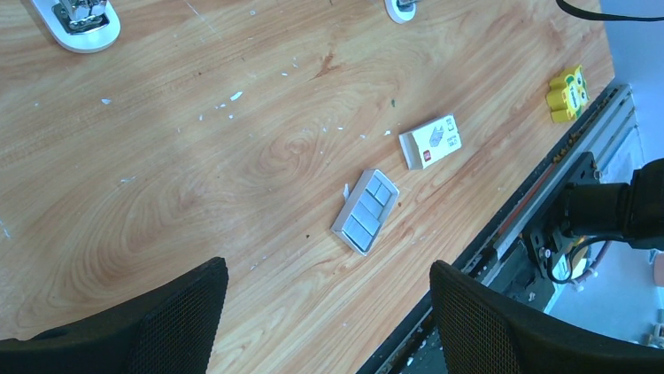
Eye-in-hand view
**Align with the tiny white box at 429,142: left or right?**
Right

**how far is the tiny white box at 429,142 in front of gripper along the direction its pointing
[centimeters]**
16.3 centimeters

